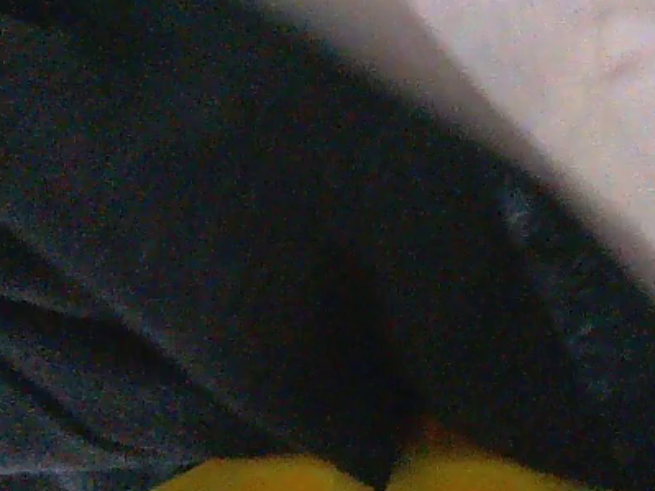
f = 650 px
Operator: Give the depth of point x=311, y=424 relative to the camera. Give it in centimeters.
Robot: 6.6
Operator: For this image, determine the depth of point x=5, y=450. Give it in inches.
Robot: 3.8
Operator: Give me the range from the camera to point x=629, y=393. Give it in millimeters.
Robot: 61
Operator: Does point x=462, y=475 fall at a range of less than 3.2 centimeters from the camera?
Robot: no
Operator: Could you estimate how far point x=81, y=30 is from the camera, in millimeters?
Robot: 60
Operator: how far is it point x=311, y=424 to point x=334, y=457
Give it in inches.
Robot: 0.2
